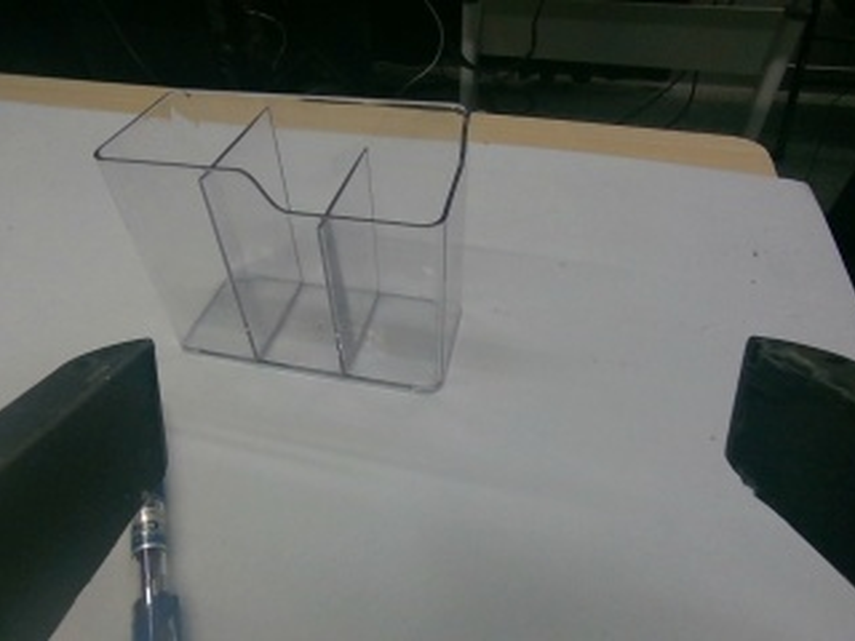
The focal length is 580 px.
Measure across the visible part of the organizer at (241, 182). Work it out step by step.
Actual size: about 11.5 cm
Edges: (271, 365), (285, 98)
Size in pixels = sqrt((285 - 271)^2 + (365 - 98)^2) = 267 px
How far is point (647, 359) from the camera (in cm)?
25.7
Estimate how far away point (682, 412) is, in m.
0.236
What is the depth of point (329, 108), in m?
0.234
